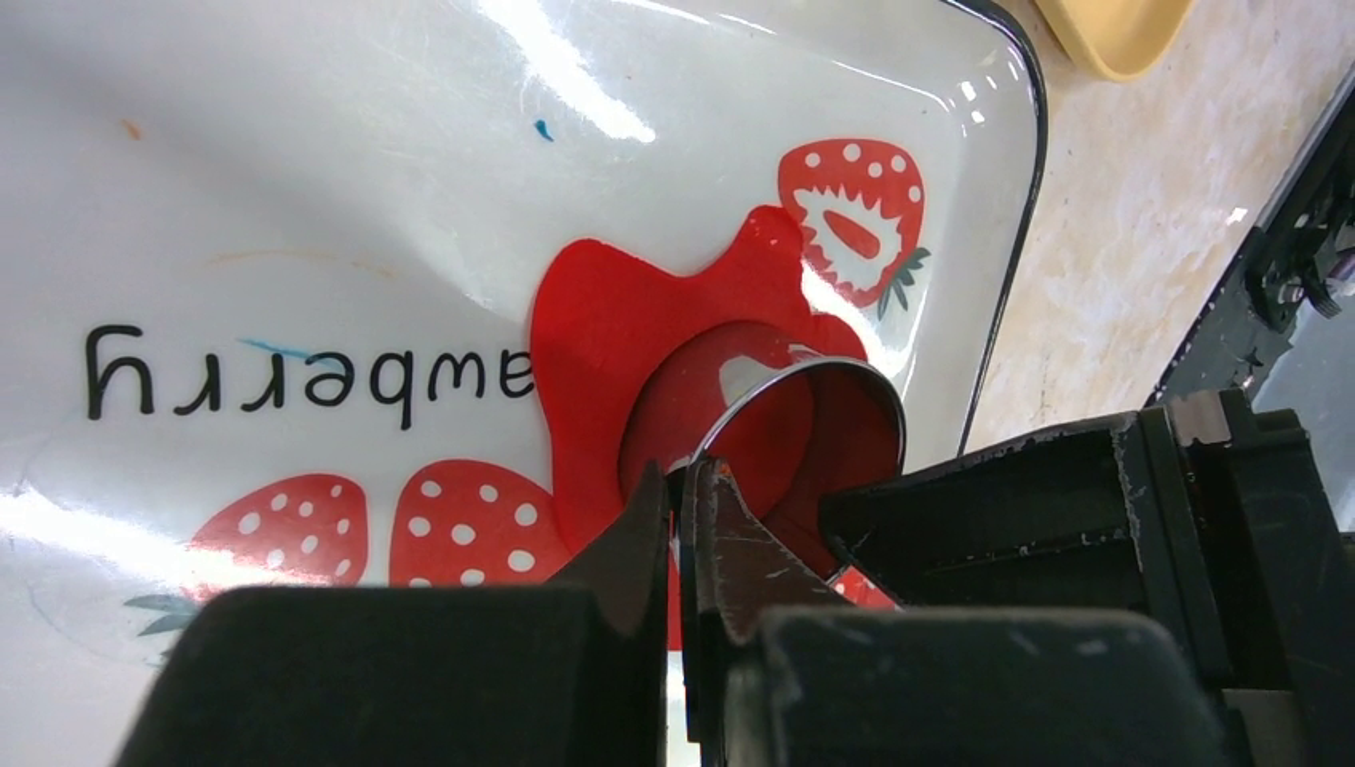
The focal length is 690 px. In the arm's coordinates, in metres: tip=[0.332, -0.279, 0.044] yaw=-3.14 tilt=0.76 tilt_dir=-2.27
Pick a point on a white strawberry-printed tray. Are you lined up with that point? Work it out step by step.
White strawberry-printed tray: at (307, 176)
Where the gripper would land if lowered straight down: (641, 438)
Error right in the image ≈ -0.063 m
Error up in the image ≈ 0.062 m
Image right, in the arm's axes = (cos(yaw), sin(yaw)) = (cos(-3.14), sin(-3.14)) = (-1.000, -0.002)
Image up, in the arm's axes = (-sin(yaw), cos(yaw)) = (0.002, -1.000)
Move = error right * image right + error up * image up = -0.063 * (-1.000, -0.002) + 0.062 * (0.002, -1.000) = (0.063, -0.062) m
Target = tip + move = (0.332, -0.279) + (0.063, -0.062) = (0.395, -0.341) m
Distance to move = sqrt(0.063^2 + (-0.062)^2) = 0.088 m
Lined up (within 0.02 m)? 0.088 >= 0.02, so no
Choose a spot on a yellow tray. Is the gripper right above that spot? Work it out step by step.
Yellow tray: at (1117, 32)
Where the gripper would land if lowered straight down: (641, 438)
Error right in the image ≈ 0.188 m
Error up in the image ≈ 0.107 m
Image right, in the arm's axes = (cos(yaw), sin(yaw)) = (cos(-3.14), sin(-3.14)) = (-1.000, -0.002)
Image up, in the arm's axes = (-sin(yaw), cos(yaw)) = (0.002, -1.000)
Move = error right * image right + error up * image up = 0.188 * (-1.000, -0.002) + 0.107 * (0.002, -1.000) = (-0.188, -0.107) m
Target = tip + move = (0.332, -0.279) + (-0.188, -0.107) = (0.144, -0.386) m
Distance to move = sqrt((-0.188)^2 + (-0.107)^2) = 0.216 m
Lined up (within 0.02 m)? 0.216 >= 0.02, so no
